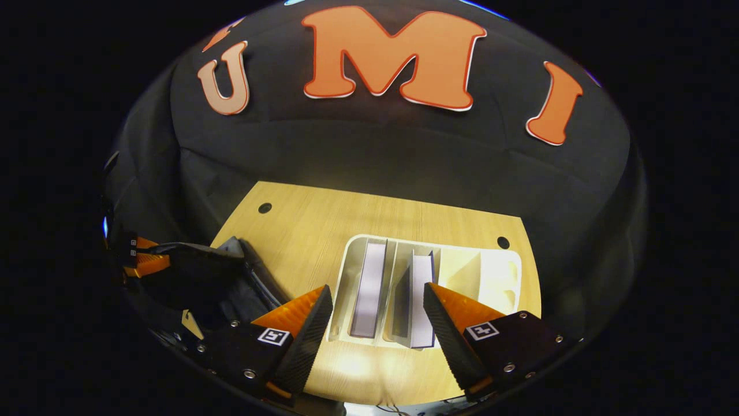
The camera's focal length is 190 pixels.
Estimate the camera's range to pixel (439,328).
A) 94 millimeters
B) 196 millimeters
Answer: A
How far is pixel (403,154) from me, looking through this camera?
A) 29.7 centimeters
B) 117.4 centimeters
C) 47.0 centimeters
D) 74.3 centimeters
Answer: C
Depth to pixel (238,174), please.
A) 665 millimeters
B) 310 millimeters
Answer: A
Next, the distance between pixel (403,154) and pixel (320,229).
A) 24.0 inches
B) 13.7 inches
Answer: B
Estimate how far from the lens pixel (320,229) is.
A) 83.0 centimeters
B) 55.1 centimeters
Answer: B
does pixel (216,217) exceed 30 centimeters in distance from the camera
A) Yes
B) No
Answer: A
